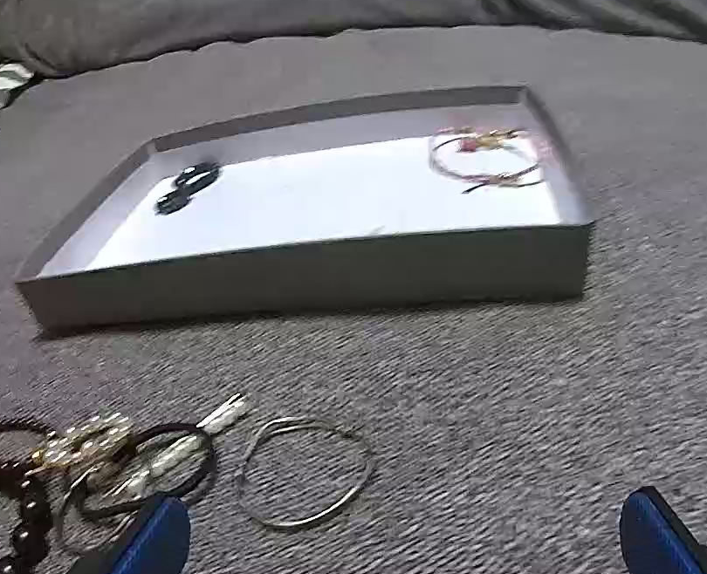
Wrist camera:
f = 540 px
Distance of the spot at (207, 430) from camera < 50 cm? Yep.
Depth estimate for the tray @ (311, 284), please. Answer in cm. About 22.8 cm.
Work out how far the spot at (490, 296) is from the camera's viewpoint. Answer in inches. About 8.7 in.
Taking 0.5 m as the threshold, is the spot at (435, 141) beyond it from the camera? Nope.
